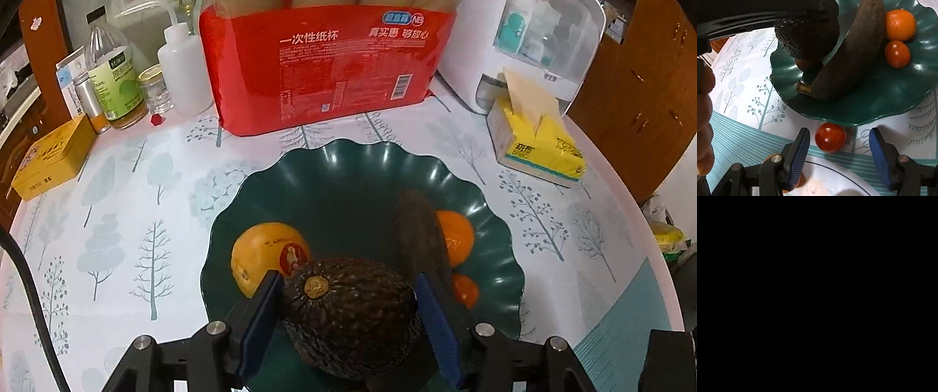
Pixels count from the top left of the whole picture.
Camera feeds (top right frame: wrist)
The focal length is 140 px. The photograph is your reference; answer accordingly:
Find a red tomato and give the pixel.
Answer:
(830, 137)

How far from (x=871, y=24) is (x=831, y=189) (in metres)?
0.159

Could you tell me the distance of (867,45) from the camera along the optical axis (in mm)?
113

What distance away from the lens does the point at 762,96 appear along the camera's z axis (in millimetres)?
209

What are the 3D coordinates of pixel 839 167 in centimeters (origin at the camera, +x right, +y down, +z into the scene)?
(1.9, 6.5, 12.1)

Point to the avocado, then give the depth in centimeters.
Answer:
[806, 38], 10.4 centimeters

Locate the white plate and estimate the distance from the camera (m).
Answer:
(862, 181), 0.106 m

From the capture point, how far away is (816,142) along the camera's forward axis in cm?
12.2

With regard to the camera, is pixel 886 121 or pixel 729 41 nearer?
pixel 886 121

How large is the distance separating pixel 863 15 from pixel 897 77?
0.235ft

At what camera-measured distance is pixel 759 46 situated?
296mm

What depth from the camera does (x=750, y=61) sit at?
282 millimetres

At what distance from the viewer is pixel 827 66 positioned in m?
0.132

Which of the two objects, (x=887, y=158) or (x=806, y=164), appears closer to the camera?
(x=887, y=158)

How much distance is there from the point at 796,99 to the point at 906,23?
14.5 centimetres

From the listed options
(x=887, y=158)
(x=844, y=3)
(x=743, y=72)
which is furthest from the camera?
(x=743, y=72)

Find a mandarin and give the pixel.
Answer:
(899,25)

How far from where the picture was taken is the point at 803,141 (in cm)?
10.3

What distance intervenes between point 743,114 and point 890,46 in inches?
9.02

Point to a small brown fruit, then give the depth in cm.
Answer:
(805, 65), 16.8 cm

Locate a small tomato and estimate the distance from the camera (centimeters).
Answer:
[897, 54], 11.8 centimeters

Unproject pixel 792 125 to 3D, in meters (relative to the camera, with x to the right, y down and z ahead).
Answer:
(-0.030, 0.032, 0.163)

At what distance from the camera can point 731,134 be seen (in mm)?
208
